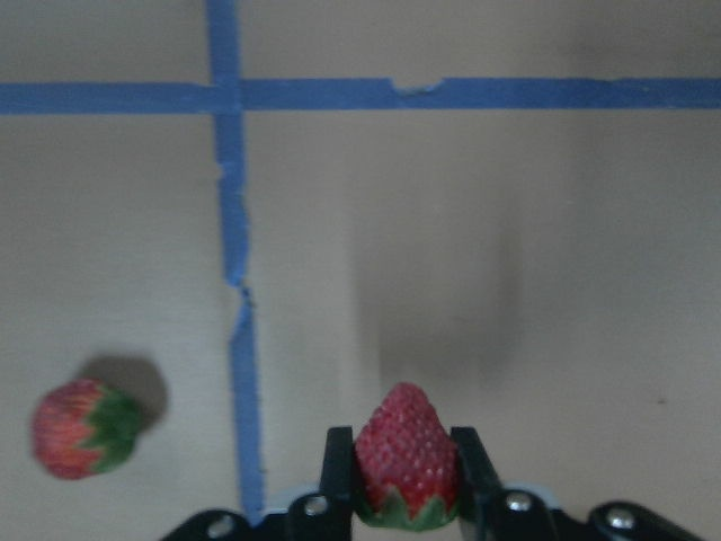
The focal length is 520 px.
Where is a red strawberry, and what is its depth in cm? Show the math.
Location: (403, 448)
Edges: (357, 458), (455, 456)
Apparent size = √((455 - 357)² + (458 - 456)²) = 98 px
True size ≈ 2.5 cm
Distance = focal length · true size / apparent size = 520 · 2.5 / 98 = 13.3 cm
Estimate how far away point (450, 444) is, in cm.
13.8
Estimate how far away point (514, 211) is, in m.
0.181
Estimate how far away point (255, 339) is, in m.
0.186
